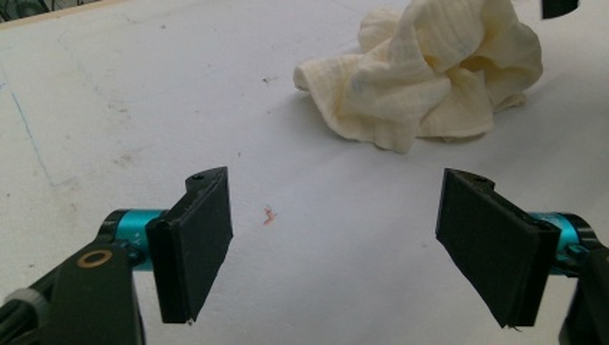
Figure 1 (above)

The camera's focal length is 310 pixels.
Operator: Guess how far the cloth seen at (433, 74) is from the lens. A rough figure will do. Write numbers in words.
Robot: Two hundred five millimetres.
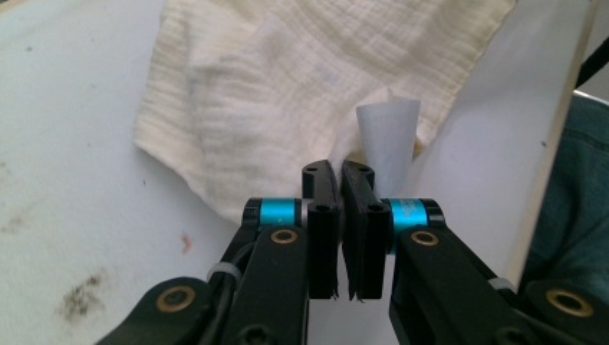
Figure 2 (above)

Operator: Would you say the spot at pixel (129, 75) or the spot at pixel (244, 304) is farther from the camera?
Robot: The spot at pixel (129, 75).
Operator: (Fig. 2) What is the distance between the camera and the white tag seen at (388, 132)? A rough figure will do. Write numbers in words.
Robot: One hundred fifty millimetres.
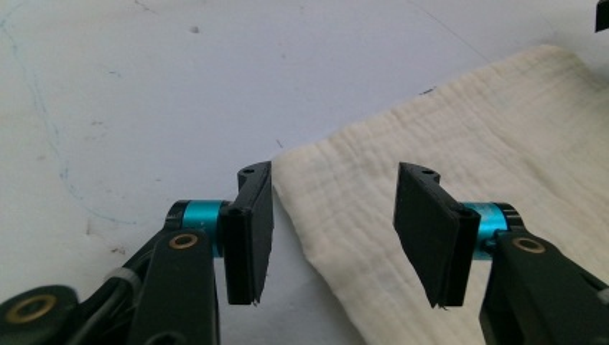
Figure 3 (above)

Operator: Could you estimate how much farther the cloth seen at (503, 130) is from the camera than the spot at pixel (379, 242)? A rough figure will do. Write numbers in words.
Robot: Sixty-one millimetres.
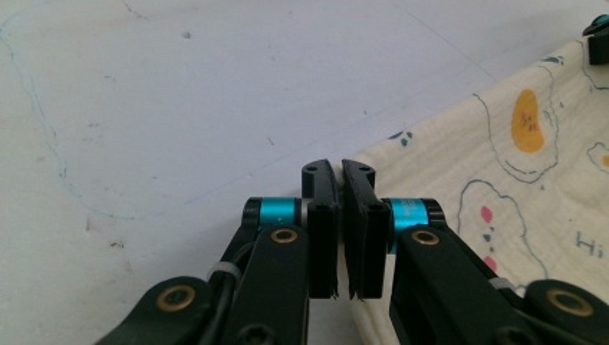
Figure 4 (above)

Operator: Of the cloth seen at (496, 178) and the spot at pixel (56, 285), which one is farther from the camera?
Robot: The cloth seen at (496, 178).
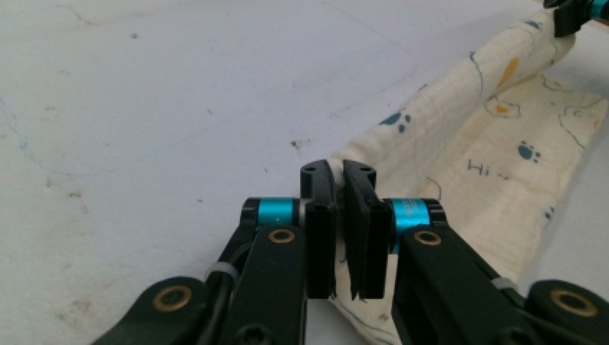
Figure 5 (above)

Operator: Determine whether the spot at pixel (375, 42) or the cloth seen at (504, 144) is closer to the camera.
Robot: The cloth seen at (504, 144).
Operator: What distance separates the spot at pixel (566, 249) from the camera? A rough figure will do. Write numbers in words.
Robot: One hundred seventy-six millimetres.
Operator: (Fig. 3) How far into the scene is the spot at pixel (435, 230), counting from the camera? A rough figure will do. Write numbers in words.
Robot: Seventy-eight millimetres.
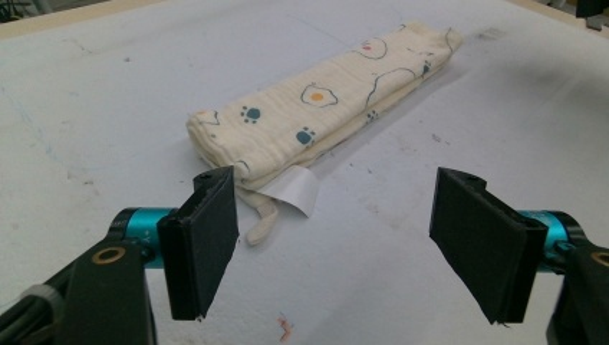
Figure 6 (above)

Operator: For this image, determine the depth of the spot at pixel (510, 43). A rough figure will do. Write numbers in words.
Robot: Three hundred eighty-nine millimetres.
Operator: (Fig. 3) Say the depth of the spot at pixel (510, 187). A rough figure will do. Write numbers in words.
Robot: One hundred seventy-six millimetres.
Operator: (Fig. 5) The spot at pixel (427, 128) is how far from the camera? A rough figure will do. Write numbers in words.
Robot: One hundred fifty-nine millimetres.
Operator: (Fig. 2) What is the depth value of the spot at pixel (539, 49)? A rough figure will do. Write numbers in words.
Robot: Two hundred fifty millimetres.
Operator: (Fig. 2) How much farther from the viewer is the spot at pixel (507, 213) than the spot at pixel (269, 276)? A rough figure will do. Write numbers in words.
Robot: One hundred fourteen millimetres.
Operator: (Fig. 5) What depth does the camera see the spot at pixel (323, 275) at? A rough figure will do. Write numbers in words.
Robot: Eighty millimetres.
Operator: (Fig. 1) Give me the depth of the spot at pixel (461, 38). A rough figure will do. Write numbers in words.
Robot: One hundred ninety-six millimetres.
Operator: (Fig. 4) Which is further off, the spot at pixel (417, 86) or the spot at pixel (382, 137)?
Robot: The spot at pixel (417, 86).
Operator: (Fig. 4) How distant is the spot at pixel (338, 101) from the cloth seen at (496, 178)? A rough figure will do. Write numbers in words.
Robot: One hundred three millimetres.
